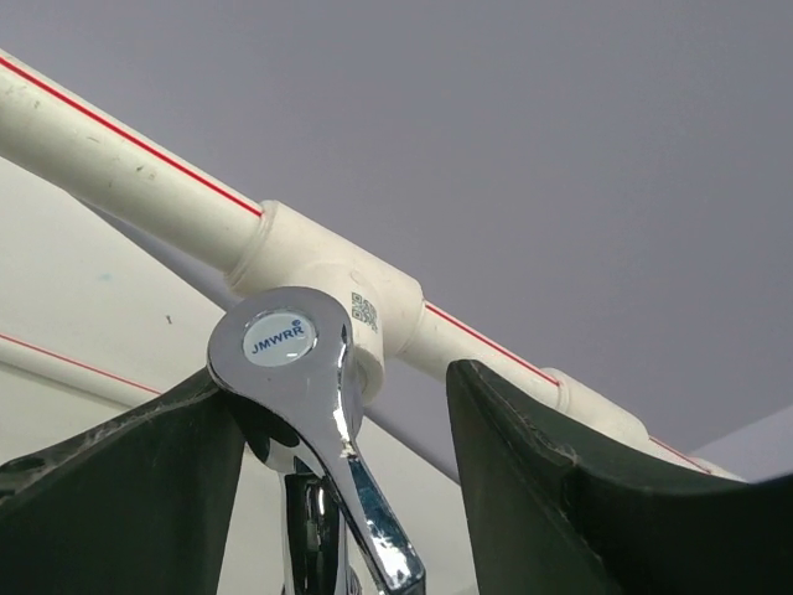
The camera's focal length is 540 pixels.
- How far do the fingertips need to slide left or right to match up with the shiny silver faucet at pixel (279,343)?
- 13 mm to the left
